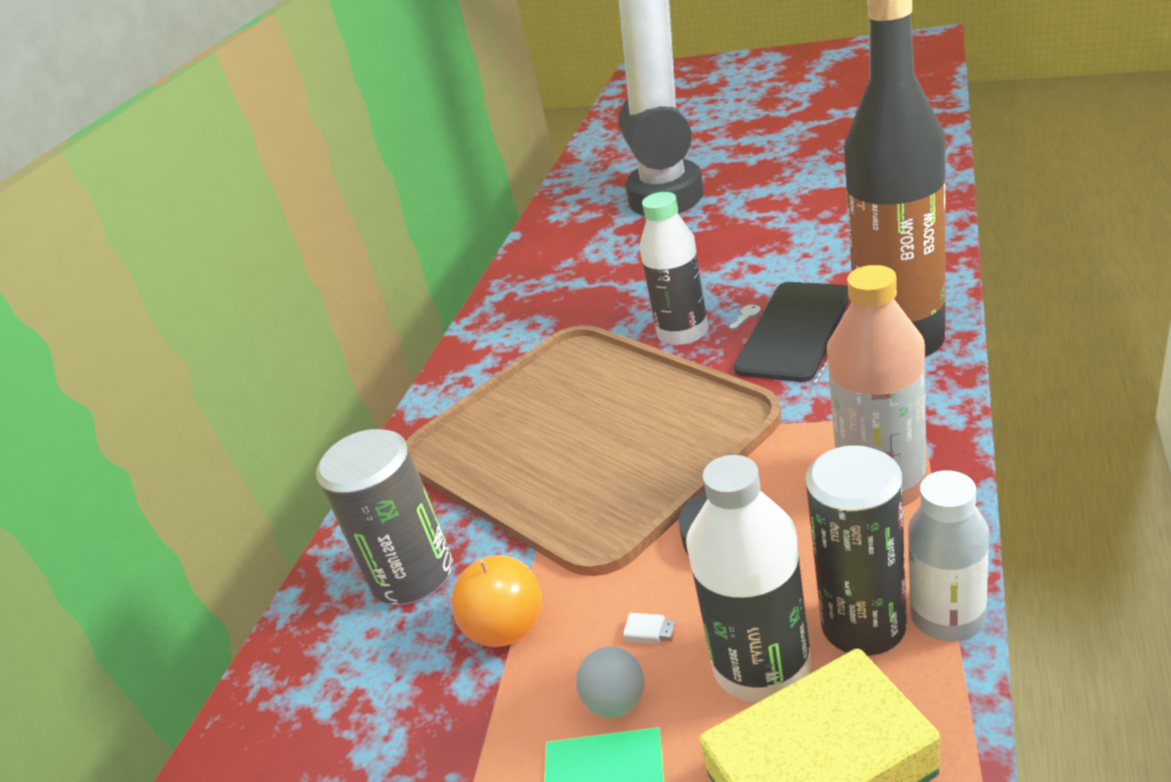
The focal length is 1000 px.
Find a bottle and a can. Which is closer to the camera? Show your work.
Bottle: pixel (748, 583), depth: about 55.1 cm
Can: pixel (385, 515), depth: about 69.2 cm
Comparison: 55.1 < 69.2
Answer: bottle
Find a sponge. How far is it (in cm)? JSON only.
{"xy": [827, 732], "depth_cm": 54.6}
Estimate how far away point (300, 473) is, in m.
1.074
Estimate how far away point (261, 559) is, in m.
1.011
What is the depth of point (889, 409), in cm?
66.7
